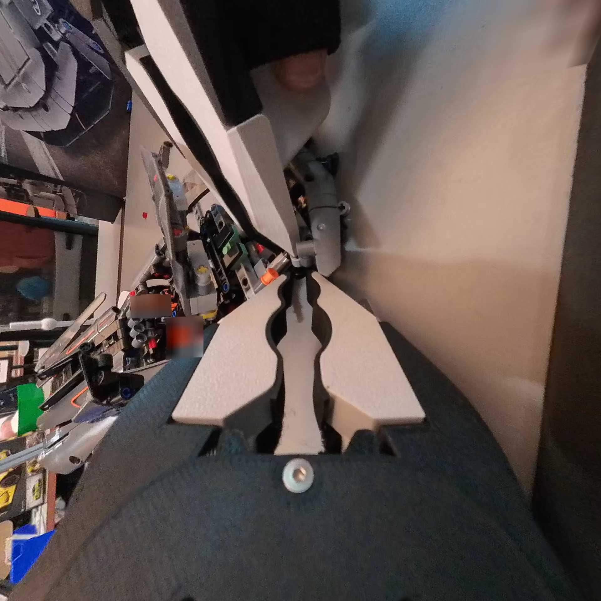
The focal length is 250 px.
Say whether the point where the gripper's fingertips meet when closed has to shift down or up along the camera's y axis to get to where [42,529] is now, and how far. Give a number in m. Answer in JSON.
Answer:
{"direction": "down", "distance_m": 1.267}

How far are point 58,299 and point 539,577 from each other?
140.7 cm

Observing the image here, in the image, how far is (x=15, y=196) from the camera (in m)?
0.346

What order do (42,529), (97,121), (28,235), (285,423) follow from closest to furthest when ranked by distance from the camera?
(285,423) → (97,121) → (28,235) → (42,529)

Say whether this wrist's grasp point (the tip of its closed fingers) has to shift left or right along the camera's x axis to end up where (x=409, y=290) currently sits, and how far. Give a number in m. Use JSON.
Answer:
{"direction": "right", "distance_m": 0.050}

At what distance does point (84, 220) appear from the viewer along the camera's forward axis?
147.9cm

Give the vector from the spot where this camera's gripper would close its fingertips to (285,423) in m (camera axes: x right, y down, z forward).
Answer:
(-0.010, 0.096, 0.013)

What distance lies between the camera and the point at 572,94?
8.4 cm

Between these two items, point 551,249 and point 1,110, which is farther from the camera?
point 1,110

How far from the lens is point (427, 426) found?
62 millimetres

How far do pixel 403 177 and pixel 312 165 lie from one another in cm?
4.7

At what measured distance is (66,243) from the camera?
1.028m

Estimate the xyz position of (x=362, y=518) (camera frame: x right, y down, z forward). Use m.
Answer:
(0.011, 0.038, 0.044)

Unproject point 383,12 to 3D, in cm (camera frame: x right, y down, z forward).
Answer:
(4.2, -14.6, 12.8)

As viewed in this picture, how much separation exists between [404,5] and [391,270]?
127 millimetres

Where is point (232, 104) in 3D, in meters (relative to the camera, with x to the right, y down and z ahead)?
(-0.021, -0.060, 0.077)

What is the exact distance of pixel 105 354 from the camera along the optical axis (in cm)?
12.7

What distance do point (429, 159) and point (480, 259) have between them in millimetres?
50

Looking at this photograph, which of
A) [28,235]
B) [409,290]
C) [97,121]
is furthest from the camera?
[28,235]

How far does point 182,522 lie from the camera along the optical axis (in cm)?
4.3

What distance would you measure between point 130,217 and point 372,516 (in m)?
0.467

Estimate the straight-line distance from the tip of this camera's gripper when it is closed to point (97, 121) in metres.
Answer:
0.444

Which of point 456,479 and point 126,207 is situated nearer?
point 456,479

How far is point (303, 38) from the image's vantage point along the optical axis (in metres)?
0.083

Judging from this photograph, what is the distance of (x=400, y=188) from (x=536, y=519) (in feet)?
0.440

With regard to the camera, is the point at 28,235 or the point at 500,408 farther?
the point at 28,235

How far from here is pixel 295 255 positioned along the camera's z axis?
0.132 metres
